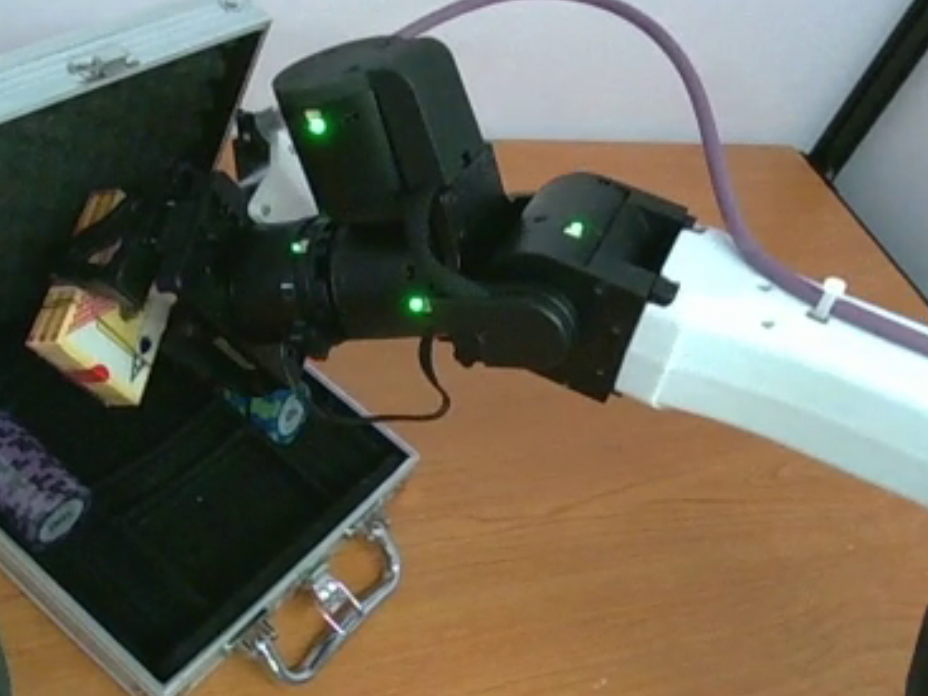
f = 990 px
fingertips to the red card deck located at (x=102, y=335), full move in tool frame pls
0.171 meters left, 0.143 meters down, 0.352 meters forward.
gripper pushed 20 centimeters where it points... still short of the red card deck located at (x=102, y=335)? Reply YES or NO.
YES
